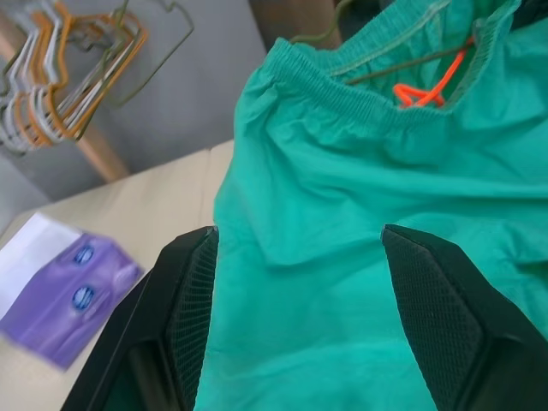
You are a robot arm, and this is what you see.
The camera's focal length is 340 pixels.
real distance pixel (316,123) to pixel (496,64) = 0.127 m
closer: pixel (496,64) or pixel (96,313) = Pixel (496,64)
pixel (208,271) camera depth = 0.088 m
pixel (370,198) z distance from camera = 0.251 m
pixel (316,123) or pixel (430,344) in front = Pixel (430,344)
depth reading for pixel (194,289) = 0.075 m
